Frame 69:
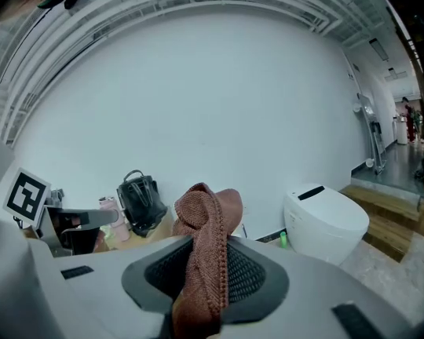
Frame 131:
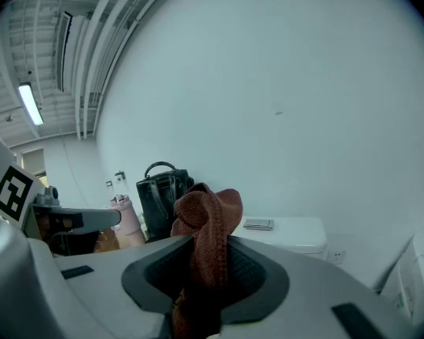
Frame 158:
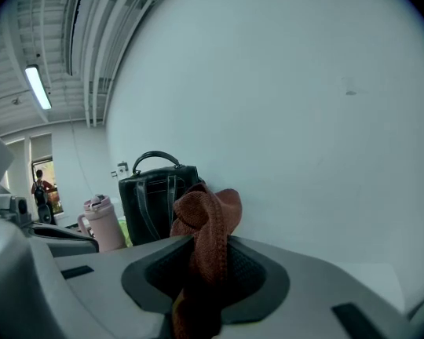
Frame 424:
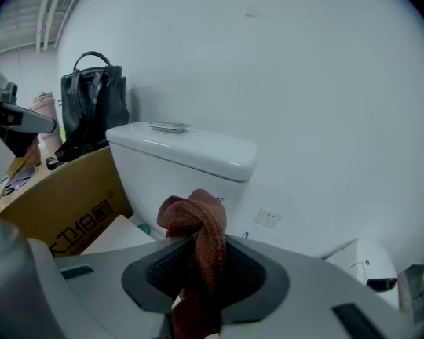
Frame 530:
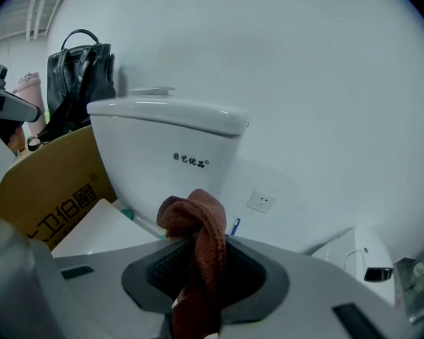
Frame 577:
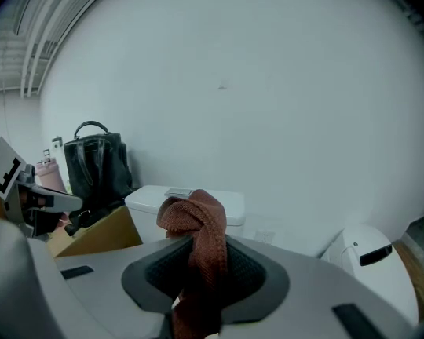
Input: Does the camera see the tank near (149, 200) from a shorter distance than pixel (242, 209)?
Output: Nope
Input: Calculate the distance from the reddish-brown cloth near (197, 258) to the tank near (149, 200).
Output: 28 cm
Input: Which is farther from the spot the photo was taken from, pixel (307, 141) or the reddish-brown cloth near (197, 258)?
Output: Pixel (307, 141)
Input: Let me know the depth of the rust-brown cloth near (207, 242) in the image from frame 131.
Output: 8 cm
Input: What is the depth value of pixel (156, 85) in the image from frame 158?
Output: 59 cm
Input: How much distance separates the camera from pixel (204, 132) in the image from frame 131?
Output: 55 cm
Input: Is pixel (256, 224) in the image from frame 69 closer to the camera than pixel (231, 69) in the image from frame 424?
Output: Nope
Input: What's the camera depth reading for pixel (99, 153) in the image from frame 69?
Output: 80 cm
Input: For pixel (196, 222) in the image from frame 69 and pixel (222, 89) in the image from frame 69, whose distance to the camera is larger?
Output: Pixel (222, 89) in the image from frame 69
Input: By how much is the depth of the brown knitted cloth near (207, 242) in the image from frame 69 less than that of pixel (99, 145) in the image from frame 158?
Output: 202 cm
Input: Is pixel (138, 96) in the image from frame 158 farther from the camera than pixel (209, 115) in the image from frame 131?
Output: Yep
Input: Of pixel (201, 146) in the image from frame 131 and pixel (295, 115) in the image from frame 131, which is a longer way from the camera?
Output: Pixel (201, 146) in the image from frame 131
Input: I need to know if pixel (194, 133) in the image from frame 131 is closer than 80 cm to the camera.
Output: Yep
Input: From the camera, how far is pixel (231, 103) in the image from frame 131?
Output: 45 cm
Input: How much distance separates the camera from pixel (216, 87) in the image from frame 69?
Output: 85 cm
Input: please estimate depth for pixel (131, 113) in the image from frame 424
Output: 46 cm
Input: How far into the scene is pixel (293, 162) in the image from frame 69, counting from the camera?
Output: 95 cm
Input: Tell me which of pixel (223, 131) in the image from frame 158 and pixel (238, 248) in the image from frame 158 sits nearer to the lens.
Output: Pixel (238, 248) in the image from frame 158
